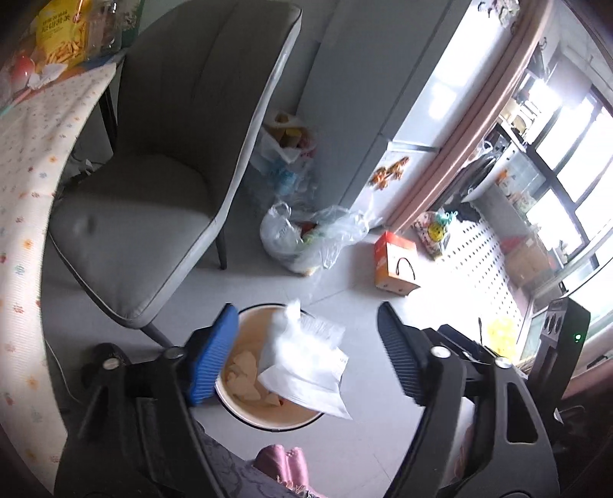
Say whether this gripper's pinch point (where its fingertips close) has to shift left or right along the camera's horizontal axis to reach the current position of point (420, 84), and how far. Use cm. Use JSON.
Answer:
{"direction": "right", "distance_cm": 33.0}

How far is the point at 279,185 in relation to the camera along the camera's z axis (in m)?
0.859

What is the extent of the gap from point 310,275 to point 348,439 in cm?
69.8

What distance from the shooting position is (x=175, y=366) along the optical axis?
6.6cm

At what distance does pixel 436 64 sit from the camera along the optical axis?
0.434m

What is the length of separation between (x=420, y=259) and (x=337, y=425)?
1.006 meters

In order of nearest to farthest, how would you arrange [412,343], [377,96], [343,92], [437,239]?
[412,343] < [377,96] < [343,92] < [437,239]

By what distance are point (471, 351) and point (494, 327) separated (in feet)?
5.243

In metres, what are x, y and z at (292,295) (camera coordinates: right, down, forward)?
(-0.056, 0.197, 0.916)

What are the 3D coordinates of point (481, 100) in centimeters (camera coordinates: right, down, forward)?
(72.6, -60.0, 62.9)

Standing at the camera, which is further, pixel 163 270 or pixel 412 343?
pixel 163 270

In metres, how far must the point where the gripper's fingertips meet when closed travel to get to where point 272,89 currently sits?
0.365

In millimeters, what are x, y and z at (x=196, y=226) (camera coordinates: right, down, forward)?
(-226, -38, 448)

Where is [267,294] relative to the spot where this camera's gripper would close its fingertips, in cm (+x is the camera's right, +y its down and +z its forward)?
(-14.9, 15.4, 75.4)

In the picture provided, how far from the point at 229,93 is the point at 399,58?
53.0 cm

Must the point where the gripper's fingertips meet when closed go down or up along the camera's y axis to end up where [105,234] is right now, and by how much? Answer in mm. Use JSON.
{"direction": "up", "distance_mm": 57}

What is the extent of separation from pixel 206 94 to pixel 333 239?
23.59 inches

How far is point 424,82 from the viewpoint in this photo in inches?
19.38

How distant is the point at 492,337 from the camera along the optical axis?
1130 mm

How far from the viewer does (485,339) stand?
1.097 m

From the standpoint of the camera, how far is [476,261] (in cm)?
152.1

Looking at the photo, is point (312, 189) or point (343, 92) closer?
point (343, 92)

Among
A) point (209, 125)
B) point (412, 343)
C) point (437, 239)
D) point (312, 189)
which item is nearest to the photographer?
point (412, 343)

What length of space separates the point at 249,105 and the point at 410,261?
996 mm

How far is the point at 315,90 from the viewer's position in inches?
33.50

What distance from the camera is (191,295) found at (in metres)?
0.779

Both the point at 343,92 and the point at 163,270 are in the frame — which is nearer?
the point at 163,270
